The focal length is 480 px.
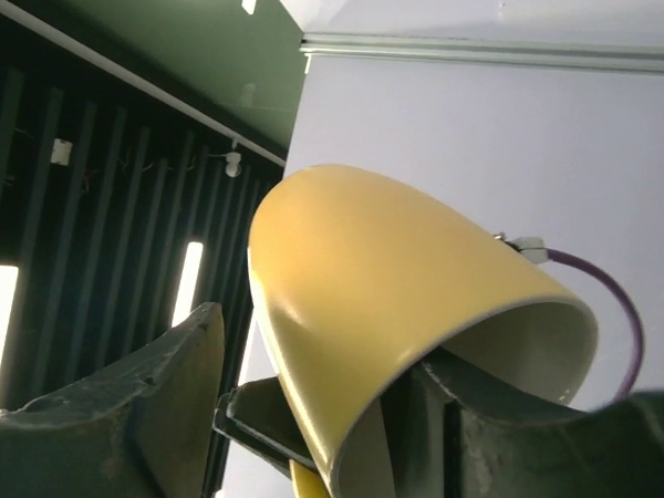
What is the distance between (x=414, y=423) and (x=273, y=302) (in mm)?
57

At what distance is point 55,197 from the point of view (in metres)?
2.307

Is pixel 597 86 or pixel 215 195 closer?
pixel 597 86

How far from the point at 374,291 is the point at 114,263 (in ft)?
8.952

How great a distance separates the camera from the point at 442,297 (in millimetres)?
112

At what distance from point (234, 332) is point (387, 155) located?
244.6cm

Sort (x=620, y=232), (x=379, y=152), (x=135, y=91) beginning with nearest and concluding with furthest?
(x=620, y=232), (x=379, y=152), (x=135, y=91)

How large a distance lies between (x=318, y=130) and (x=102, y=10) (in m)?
1.603

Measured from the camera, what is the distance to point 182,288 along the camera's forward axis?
2942 mm

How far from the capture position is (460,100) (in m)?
0.808

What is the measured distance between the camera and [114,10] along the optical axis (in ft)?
6.355

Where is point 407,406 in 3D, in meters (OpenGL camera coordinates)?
(0.015, -0.032, -0.098)

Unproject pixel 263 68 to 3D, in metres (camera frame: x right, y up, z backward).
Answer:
(-0.323, 0.854, -2.254)

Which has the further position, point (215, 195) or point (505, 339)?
point (215, 195)

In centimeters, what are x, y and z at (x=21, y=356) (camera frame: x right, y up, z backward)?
(-153.2, -53.3, -225.9)

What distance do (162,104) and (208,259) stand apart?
1.002 meters

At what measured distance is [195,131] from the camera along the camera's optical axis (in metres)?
2.882

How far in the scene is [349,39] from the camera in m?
0.860

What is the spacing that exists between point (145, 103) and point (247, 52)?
693 mm

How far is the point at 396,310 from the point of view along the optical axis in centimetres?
11.1

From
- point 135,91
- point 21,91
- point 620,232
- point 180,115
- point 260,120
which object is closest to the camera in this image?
point 620,232

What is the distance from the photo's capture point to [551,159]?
0.759 metres

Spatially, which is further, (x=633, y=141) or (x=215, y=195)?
(x=215, y=195)
